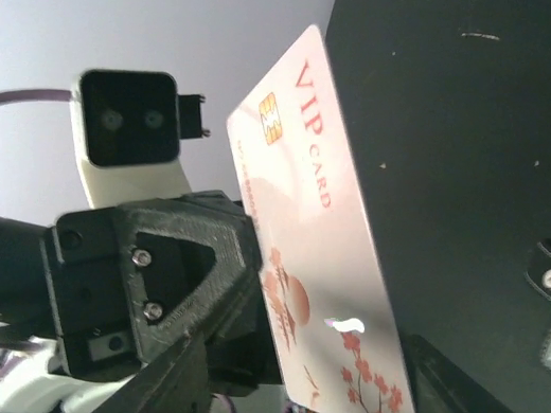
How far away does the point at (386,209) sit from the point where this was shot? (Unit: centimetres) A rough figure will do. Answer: 36 cm
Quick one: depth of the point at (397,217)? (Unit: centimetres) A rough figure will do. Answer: 34 cm
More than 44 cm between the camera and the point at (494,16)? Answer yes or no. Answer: no
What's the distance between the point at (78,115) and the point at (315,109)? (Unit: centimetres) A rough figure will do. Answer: 14 cm
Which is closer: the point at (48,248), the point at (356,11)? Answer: the point at (48,248)
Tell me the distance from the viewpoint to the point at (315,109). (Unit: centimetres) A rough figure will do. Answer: 9 cm
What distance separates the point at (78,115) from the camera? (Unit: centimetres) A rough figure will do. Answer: 19 cm
